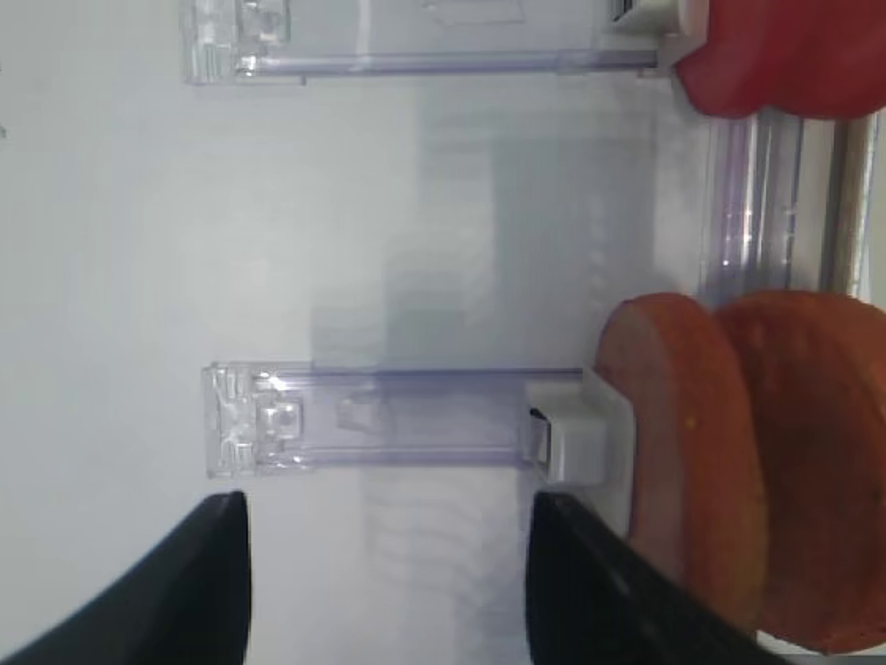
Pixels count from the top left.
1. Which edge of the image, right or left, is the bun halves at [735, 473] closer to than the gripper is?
right
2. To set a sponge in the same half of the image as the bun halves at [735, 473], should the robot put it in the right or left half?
right
